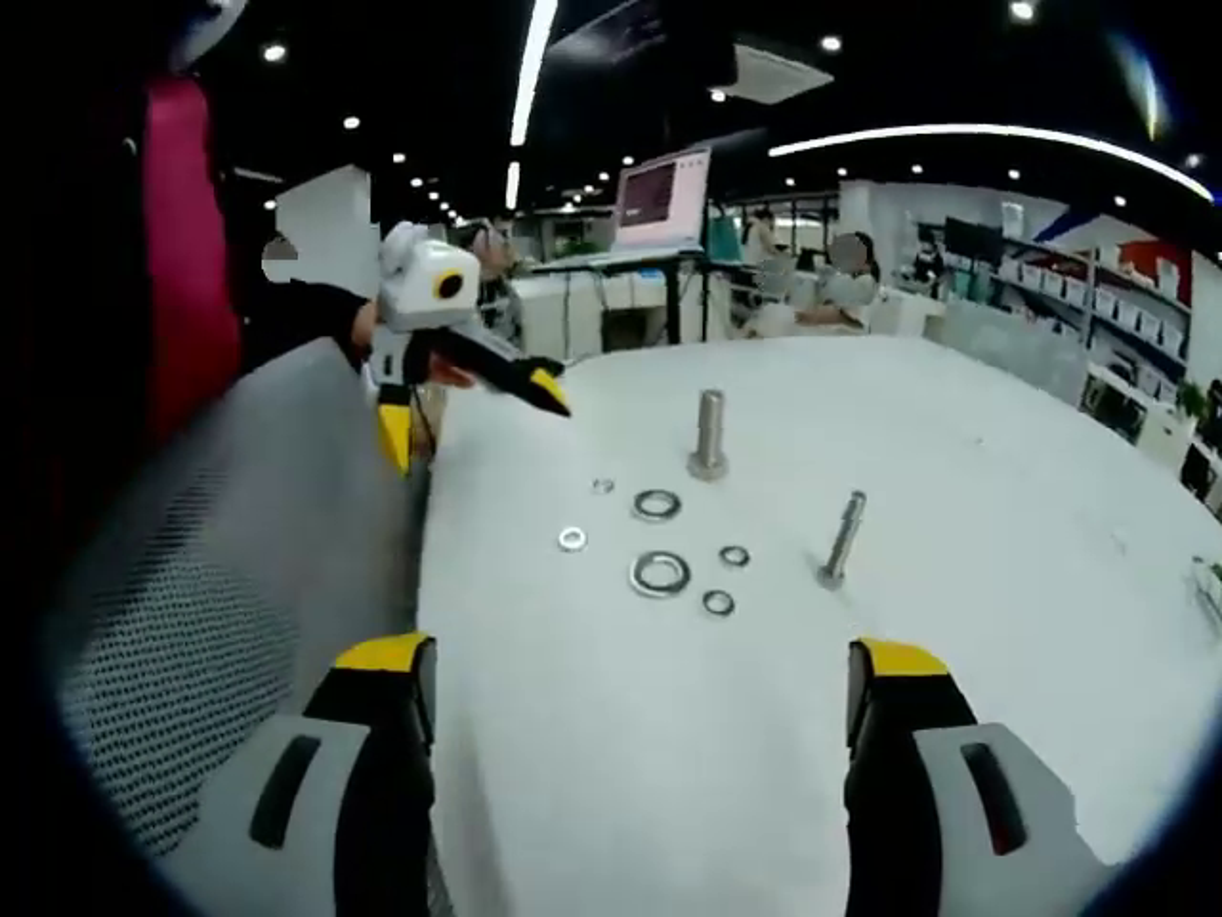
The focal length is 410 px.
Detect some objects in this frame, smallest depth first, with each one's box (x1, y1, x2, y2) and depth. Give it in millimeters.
- silver metal bolt: [817, 491, 867, 590], 205 mm
- metal washer: [703, 590, 737, 617], 223 mm
- metal washer: [628, 550, 691, 598], 239 mm
- metal washer: [718, 544, 750, 567], 256 mm
- metal washer: [558, 527, 588, 552], 273 mm
- silver metal bolt: [687, 390, 727, 481], 310 mm
- metal washer: [634, 489, 682, 522], 313 mm
- laptop: [535, 149, 710, 273], 779 mm

